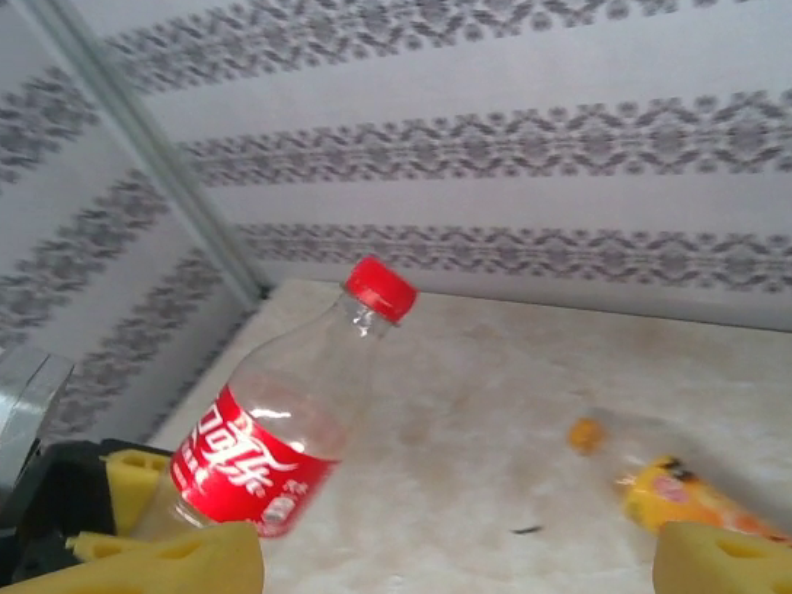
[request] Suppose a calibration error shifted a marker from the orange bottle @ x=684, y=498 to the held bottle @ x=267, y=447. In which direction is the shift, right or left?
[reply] left
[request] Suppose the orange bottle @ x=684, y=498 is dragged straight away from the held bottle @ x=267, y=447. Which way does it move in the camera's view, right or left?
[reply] right
